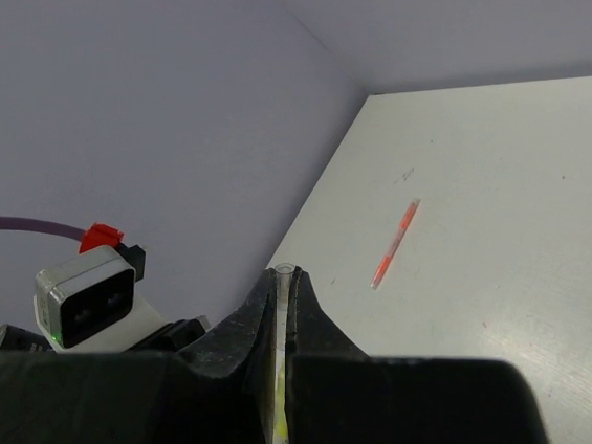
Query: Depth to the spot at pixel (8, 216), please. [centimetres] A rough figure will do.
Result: 67 centimetres
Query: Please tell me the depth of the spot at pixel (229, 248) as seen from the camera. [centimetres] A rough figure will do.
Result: 86 centimetres
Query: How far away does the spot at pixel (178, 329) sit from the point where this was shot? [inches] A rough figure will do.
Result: 9 inches
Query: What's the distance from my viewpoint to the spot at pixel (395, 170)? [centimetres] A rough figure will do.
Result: 71 centimetres
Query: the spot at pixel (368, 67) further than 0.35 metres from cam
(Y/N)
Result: Y
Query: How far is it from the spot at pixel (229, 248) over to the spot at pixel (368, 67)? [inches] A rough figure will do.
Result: 18 inches
